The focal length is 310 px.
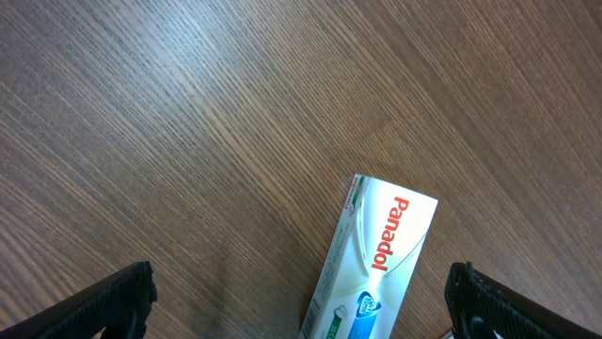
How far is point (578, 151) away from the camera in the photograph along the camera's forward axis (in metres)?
0.24

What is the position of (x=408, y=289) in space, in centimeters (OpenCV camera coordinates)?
(7.9, 8.8, 22.4)

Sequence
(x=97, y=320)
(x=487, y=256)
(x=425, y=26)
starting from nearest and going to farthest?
(x=97, y=320) < (x=425, y=26) < (x=487, y=256)

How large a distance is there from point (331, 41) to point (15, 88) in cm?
18.6

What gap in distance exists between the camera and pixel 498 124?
0.23m

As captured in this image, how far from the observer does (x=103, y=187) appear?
18.1cm

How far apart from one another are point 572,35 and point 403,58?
14.3cm

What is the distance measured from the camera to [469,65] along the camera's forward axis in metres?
0.22

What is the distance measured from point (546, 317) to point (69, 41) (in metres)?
0.24

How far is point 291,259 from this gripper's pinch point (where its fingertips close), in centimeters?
11.4

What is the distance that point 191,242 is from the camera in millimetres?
193

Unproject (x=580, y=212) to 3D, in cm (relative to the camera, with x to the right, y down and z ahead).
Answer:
(22.8, 3.4, 24.7)

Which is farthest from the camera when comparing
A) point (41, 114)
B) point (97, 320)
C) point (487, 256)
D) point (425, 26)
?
point (487, 256)

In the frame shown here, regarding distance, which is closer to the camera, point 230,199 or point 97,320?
point 97,320

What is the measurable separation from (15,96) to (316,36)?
17.8 cm

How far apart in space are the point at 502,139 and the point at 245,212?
0.20 m

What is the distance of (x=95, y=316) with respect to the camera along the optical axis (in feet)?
0.23

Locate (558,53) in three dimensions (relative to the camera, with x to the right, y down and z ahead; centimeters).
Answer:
(19.7, -9.0, 23.2)

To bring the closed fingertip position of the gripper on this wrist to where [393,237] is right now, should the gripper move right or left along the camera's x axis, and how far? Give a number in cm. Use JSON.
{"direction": "right", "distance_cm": 5.9}

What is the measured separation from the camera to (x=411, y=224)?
0.636ft

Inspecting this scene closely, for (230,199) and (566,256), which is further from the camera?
(566,256)

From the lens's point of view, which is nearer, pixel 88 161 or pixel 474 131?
pixel 88 161

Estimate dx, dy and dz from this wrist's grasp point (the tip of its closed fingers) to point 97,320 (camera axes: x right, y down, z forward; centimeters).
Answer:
(-4.7, 0.1, -2.5)

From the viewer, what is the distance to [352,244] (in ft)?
0.62

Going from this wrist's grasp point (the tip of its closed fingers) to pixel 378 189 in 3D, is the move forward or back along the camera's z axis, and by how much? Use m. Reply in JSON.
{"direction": "forward", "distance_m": 0.093}

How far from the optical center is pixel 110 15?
175mm

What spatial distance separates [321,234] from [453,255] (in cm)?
10.5
